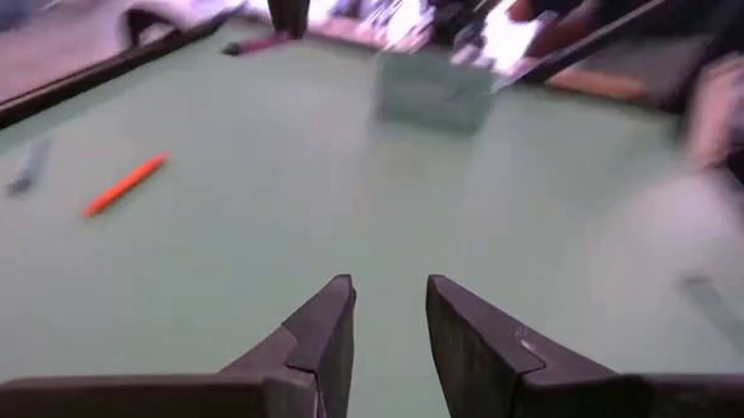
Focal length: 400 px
[request] How far is the greyish crayon at pixel [27, 165] laterally from where the fingertips are? Reply in plain English.
[reply] Roughly 27.0 centimeters to the left for the greyish crayon at pixel [27, 165].
[request] How far ahead along the tool axis is the greyish crayon at pixel [27, 165] from the TCP? Reply in plain English.
[reply] Still 21.4 centimeters.
